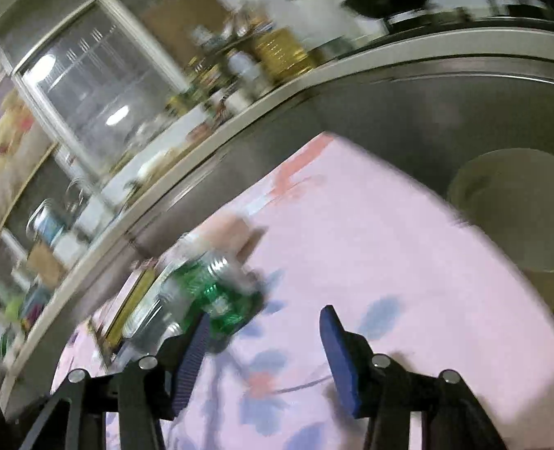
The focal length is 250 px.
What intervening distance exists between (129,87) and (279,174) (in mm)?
1329

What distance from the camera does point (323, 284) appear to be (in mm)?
229

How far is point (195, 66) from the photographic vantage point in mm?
1106

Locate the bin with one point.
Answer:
[516, 214]

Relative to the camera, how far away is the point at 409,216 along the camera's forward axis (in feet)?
0.72

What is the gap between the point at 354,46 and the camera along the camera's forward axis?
881mm

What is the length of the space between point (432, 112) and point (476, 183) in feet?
0.88

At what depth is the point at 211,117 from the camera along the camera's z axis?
3.702 ft

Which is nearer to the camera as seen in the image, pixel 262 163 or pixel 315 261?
pixel 315 261

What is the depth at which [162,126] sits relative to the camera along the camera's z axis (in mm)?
1129

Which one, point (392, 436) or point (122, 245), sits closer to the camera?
point (392, 436)

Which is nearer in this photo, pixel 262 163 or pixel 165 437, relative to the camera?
pixel 165 437

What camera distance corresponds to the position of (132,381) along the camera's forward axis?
5.6 cm

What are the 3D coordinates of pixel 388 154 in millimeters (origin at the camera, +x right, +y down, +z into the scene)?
(330, -215, 681)

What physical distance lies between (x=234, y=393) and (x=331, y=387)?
0.305 ft

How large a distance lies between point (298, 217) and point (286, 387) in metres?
0.22

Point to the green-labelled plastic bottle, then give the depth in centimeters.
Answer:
(217,296), 23.2 centimeters

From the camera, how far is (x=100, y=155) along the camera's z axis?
45.04 inches

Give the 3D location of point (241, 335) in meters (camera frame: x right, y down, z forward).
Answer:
(-0.035, 0.111, 0.237)
